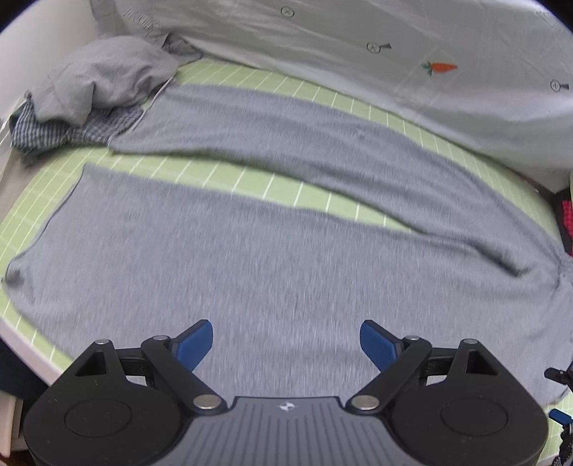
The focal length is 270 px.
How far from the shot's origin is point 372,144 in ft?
1.293

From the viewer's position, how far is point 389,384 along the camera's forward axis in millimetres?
64

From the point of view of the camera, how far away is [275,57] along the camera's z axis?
0.475 metres

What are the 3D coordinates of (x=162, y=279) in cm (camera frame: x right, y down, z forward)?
(-12.5, 2.8, 23.9)

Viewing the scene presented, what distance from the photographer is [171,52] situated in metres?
0.465

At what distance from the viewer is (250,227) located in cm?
28.1

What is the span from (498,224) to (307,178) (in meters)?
0.341

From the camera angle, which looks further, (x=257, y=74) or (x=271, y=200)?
(x=257, y=74)

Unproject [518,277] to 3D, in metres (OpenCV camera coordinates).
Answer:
(0.362, 0.042, 0.313)

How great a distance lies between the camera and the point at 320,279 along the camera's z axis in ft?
0.862

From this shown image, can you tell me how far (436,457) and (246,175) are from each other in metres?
0.334

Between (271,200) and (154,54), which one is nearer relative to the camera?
(271,200)

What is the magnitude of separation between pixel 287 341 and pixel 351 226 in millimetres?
149

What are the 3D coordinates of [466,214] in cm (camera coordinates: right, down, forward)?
(27.2, -5.8, 35.2)

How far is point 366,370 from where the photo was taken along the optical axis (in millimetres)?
225

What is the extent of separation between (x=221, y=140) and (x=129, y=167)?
0.463ft

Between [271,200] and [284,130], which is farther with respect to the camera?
[284,130]

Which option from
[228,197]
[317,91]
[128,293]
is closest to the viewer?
[128,293]

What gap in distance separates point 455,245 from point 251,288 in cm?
26.3

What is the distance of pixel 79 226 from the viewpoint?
0.837 ft

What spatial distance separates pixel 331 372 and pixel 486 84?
57.7cm

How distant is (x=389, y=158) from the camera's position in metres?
0.383

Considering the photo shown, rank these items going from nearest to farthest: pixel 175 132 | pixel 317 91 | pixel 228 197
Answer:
1. pixel 228 197
2. pixel 175 132
3. pixel 317 91
